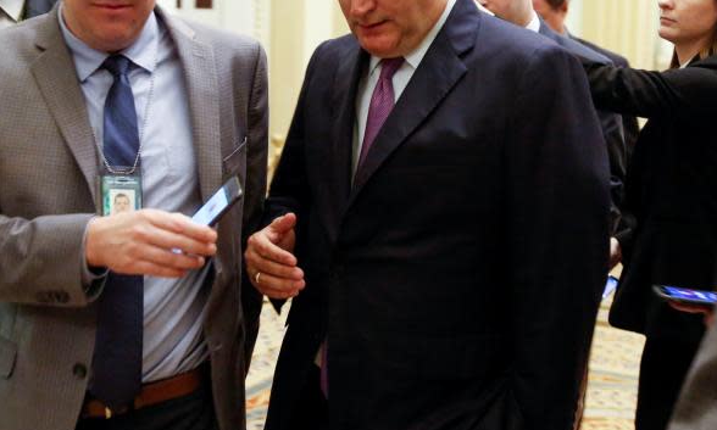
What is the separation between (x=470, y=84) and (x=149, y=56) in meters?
0.62

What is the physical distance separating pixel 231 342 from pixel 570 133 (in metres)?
0.77

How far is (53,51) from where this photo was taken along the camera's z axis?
2.00 metres

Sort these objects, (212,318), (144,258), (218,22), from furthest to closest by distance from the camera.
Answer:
1. (218,22)
2. (212,318)
3. (144,258)

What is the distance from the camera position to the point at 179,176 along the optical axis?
2.04m

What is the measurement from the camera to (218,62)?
2.14m

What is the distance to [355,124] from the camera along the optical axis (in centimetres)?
214

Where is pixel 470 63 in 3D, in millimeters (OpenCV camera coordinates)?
(209, -283, 2008)

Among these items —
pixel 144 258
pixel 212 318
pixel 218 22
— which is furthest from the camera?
pixel 218 22

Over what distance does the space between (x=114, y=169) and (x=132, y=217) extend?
226 millimetres

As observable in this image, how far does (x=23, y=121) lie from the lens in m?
1.92

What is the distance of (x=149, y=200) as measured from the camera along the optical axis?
2024 millimetres

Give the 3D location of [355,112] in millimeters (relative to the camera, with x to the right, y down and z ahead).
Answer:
(-6, -204, 2151)

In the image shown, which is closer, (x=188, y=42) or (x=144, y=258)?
(x=144, y=258)

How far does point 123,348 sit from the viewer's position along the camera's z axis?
6.46 ft

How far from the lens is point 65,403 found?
6.32 ft

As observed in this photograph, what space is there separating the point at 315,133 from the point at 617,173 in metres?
1.91

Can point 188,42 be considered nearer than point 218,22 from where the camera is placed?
Yes

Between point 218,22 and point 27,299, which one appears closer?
point 27,299

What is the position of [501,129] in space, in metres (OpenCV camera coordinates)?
(0.26, -0.16, 1.96)

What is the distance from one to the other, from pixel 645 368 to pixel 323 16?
5756 mm

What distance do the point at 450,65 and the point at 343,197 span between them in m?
0.33

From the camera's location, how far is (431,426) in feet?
6.50
